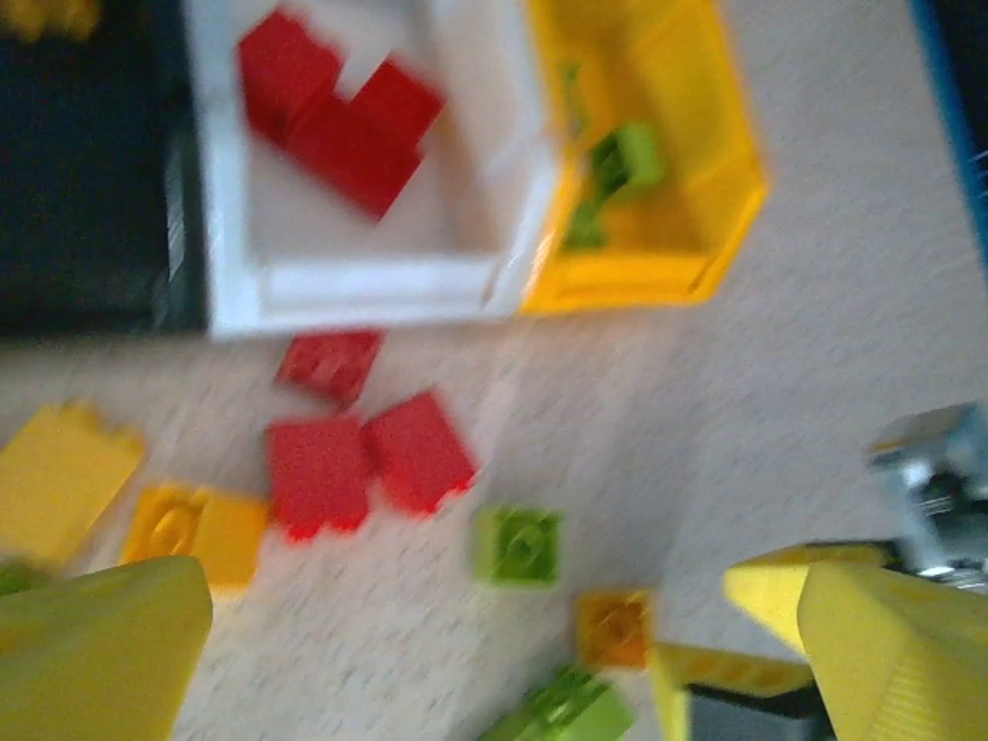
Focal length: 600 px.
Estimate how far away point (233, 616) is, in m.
0.215
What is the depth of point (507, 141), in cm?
23.4
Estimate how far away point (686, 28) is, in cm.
30.3
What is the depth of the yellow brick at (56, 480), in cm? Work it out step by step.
Actual size: about 3.2 cm
Edge pixels: (8, 444), (101, 513)
Size in the image = sqrt((101 - 8)^2 + (513 - 444)^2) = 116 px
Depth = focal length * actual size / size in the image = 600 * 3.2 / 116 = 16.6 cm
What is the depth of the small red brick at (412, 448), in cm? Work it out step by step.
Actual size: about 3.9 cm
Edge pixels: (389, 409), (443, 500)
Size in the image = sqrt((443 - 389)^2 + (500 - 409)^2) = 106 px
Depth = focal length * actual size / size in the image = 600 * 3.9 / 106 = 22.1 cm
